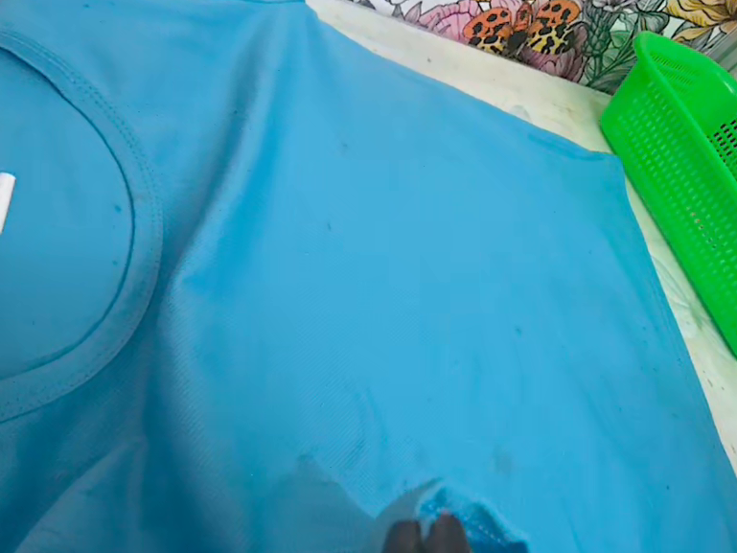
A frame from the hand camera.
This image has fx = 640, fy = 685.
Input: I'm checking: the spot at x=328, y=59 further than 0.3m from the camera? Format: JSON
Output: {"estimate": true}
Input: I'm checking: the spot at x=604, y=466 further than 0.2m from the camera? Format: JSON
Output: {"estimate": true}
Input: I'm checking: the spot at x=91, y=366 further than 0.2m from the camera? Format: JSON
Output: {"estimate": true}
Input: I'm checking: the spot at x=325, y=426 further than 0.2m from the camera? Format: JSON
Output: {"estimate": true}
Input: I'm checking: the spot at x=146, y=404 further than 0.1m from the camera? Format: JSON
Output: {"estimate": true}
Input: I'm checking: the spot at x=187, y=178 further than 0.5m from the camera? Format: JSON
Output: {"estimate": false}
